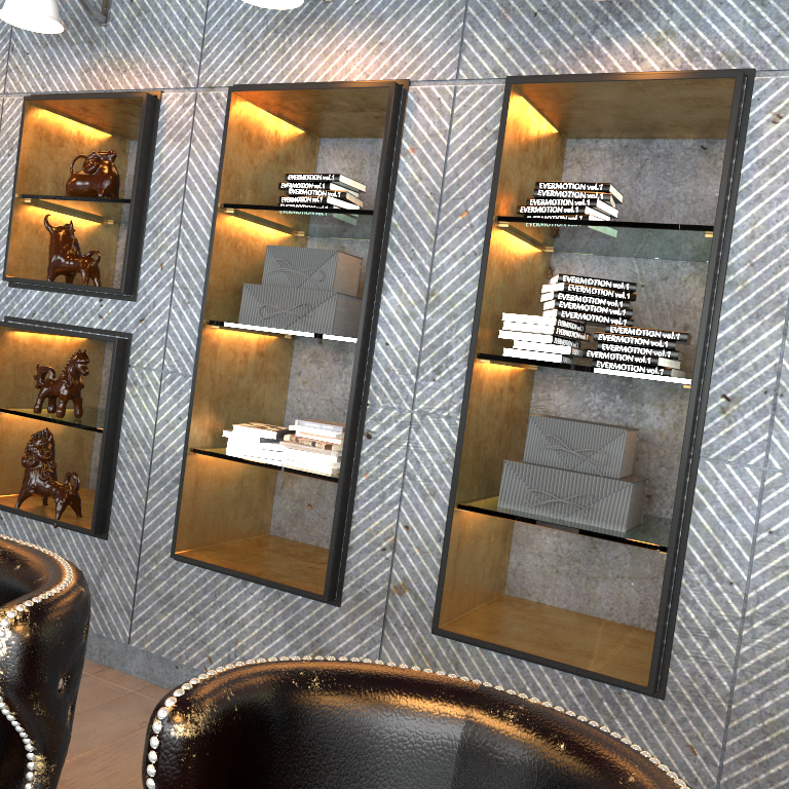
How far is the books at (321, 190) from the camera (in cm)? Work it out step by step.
Endpoints: (279, 187), (363, 190)
Real size ≈ 32.0 cm
Size in the image = sqrt((363 - 279)^2 + (190 - 187)^2) = 84 px
Focal length ≈ 910 px
Depth = focal length * real size / size in the image = 910 * 32.0 / 84 = 346.7 cm
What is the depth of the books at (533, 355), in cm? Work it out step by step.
Endpoints: (502, 350), (572, 361)
Real size ≈ 23.3 cm
Size in the image = sqrt((572 - 502)^2 + (361 - 350)^2) = 71 px
Depth = focal length * real size / size in the image = 910 * 23.3 / 71 = 298.6 cm
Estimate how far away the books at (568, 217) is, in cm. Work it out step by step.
Endpoints: (525, 217), (611, 217)
Real size ≈ 28.0 cm
Size in the image = 611 - 525 = 86 px
Depth = focal length * real size / size in the image = 910 * 28.0 / 86 = 296.3 cm
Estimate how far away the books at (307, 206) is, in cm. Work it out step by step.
Endpoints: (278, 208), (344, 208)
Real size ≈ 24.8 cm
Size in the image = 344 - 278 = 66 px
Depth = focal length * real size / size in the image = 910 * 24.8 / 66 = 341.9 cm
